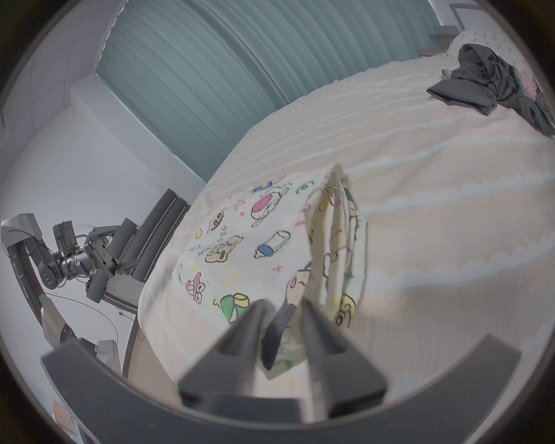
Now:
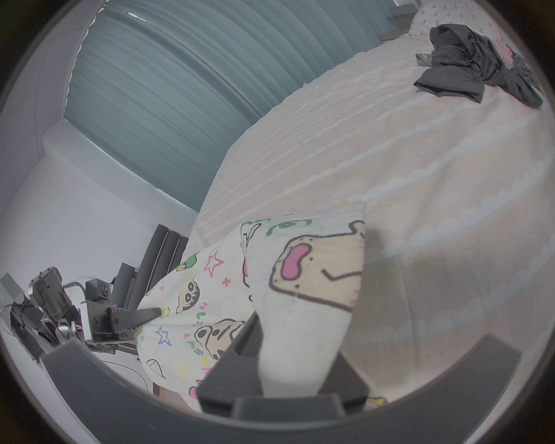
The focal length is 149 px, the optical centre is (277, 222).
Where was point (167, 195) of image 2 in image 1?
[182, 163]
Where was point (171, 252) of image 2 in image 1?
[174, 218]
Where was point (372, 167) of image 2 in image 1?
[367, 149]
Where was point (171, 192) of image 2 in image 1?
[186, 161]
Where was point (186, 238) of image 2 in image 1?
[191, 208]
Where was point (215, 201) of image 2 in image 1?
[227, 170]
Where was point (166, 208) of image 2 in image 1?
[179, 175]
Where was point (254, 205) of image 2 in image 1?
[260, 173]
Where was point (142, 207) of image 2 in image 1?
[155, 170]
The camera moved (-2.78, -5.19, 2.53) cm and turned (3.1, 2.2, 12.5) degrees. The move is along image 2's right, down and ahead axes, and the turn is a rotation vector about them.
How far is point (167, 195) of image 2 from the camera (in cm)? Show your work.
Match in image 1: (182, 163)
Lens distortion: too large to triangulate
Depth: about 185.2 cm
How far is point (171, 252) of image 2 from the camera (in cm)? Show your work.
Match in image 1: (174, 218)
Lens distortion: too large to triangulate
Depth: about 161.8 cm
